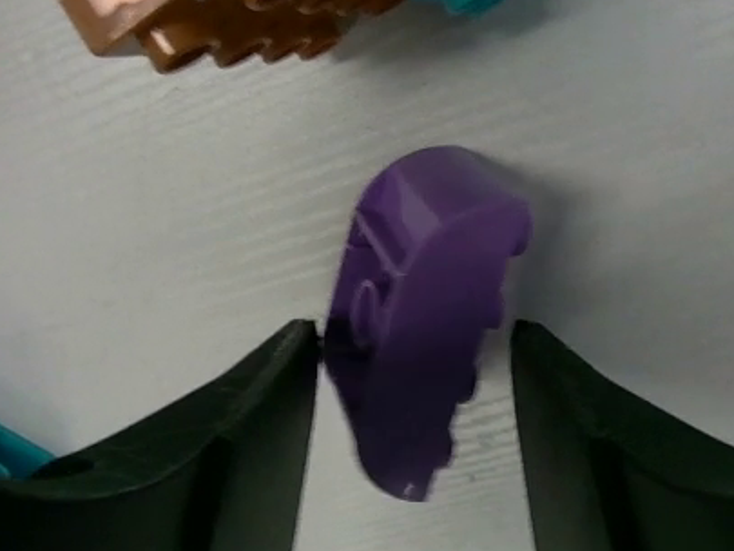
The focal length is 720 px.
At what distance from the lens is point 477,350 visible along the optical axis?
129 mm

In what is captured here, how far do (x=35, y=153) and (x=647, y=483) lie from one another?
6.24 inches

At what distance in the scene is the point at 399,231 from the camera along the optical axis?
0.398 ft

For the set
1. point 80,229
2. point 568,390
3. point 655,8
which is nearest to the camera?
point 568,390

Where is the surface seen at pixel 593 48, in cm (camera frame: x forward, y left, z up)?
(12.8, -4.2, 4.2)

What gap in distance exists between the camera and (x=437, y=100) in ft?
0.458

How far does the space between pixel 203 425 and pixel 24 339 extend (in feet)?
0.396

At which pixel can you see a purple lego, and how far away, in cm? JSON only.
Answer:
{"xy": [434, 251], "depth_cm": 11.5}

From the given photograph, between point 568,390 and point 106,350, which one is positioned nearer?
point 568,390

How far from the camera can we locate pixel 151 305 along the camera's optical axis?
0.176 meters

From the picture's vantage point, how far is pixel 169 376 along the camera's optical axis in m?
0.182

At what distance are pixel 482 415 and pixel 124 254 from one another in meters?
0.092

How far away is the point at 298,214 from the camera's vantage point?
157 mm

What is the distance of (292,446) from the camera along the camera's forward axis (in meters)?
0.126

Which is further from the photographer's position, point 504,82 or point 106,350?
point 106,350

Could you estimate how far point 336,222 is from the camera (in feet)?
0.507

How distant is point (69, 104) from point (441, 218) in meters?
0.100

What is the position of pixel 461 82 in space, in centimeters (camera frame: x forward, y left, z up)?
(13.7, -1.8, 3.8)
